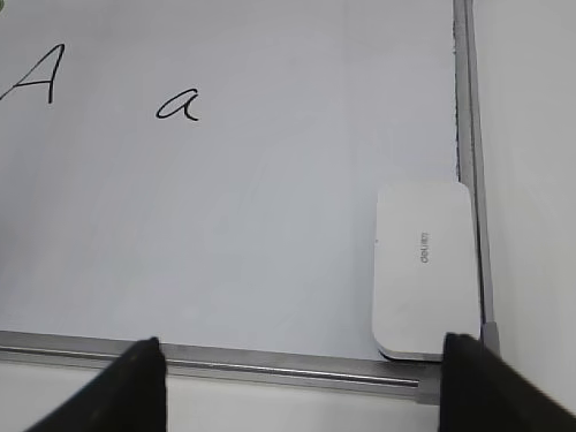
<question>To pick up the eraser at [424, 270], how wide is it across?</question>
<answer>2.5 inches</answer>
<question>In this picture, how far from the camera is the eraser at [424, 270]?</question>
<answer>13.7 inches</answer>
